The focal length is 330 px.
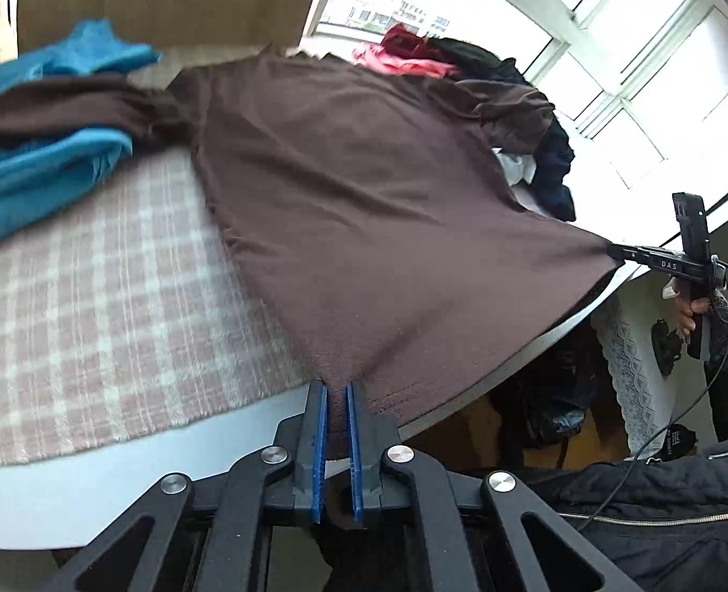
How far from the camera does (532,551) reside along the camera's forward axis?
43mm

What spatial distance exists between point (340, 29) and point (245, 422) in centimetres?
81.4

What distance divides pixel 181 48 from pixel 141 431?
1.920 ft

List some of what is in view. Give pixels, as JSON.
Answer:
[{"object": "white counter", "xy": [24, 497]}, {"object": "folded blue garment", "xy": [29, 177]}, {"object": "pink-and-white checked cloth", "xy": [77, 326]}]

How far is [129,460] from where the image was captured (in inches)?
6.10

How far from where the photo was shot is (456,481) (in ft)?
0.23

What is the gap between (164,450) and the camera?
169mm

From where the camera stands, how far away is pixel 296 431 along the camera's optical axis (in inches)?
3.54

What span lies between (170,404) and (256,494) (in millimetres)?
165

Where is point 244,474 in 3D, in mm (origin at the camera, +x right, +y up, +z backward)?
(-28, -42, -66)

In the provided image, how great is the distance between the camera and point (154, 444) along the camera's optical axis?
168 mm

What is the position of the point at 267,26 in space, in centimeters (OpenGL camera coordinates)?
(-16.1, 48.6, -42.0)

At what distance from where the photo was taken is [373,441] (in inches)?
3.35

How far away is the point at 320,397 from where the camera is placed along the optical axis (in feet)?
0.35

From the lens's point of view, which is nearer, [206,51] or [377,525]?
[377,525]

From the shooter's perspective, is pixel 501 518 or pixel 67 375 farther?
pixel 67 375

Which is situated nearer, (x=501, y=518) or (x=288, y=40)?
(x=501, y=518)

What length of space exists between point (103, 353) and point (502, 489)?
9.58 inches
